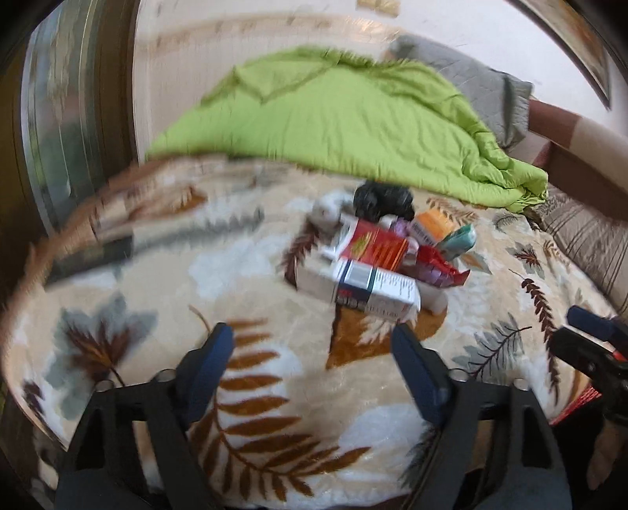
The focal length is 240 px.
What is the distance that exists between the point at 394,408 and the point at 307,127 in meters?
0.60

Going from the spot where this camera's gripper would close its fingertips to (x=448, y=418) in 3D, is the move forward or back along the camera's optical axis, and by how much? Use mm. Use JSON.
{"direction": "back", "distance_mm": 78}

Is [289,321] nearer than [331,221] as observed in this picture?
Yes

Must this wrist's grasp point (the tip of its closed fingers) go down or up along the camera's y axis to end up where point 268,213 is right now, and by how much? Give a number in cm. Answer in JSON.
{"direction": "up", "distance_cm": 10.4}

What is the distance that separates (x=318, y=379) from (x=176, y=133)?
2.270ft

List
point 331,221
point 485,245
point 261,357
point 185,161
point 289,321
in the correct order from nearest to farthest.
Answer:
point 261,357 < point 289,321 < point 331,221 < point 485,245 < point 185,161

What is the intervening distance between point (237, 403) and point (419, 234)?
0.28 m

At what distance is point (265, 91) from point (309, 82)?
0.432 ft

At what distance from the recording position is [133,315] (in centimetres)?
18.0

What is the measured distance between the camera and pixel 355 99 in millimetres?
581

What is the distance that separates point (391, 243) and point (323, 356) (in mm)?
143

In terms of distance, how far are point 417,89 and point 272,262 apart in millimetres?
814

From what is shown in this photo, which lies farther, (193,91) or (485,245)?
(193,91)

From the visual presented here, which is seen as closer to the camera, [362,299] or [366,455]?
[366,455]

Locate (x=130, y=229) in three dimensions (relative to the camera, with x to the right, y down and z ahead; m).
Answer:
(-0.281, -0.049, 0.291)

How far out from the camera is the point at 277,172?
1.682 ft

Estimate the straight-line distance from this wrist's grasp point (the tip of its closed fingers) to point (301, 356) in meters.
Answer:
0.07

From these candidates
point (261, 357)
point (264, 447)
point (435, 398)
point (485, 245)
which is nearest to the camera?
point (435, 398)

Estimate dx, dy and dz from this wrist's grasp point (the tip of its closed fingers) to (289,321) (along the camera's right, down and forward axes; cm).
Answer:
(-2.0, 1.7, 7.6)

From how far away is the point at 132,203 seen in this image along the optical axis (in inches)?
13.92

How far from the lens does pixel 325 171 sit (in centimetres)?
56.0

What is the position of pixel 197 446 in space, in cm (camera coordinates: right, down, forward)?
(-8.0, 12.8, 11.5)

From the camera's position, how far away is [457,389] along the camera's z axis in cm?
6.2

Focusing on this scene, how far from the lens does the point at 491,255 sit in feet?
1.11

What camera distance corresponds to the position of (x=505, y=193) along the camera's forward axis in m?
0.56

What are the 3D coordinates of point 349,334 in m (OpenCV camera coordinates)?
(0.032, 0.064, 0.202)

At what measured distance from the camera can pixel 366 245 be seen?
10.50 inches
